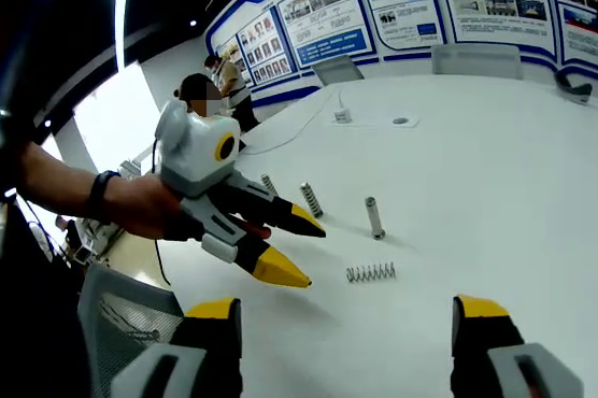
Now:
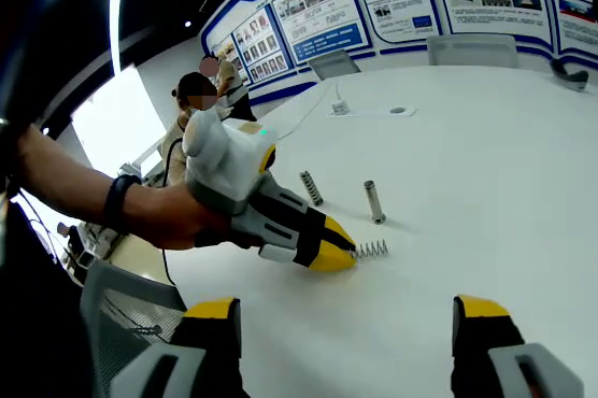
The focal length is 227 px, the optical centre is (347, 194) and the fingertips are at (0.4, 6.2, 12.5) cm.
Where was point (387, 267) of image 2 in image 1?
[387, 283]
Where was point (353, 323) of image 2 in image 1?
[353, 335]
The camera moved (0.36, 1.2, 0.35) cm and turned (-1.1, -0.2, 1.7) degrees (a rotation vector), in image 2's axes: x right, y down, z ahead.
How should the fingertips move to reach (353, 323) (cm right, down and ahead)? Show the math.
Match in image 1: (353, 335)
Lens distortion: too large to triangulate
Depth by eye: about 18.7 cm
Right of the camera: about 0.5 cm
Down from the camera: about 12.0 cm
From the fingertips = (right, down, depth) - fingertips = (0.5, 12.0, 18.7) - (0.4, 6.2, 12.5) = (0.1, 5.8, 6.2) cm
Is that point where the fingertips would close? no
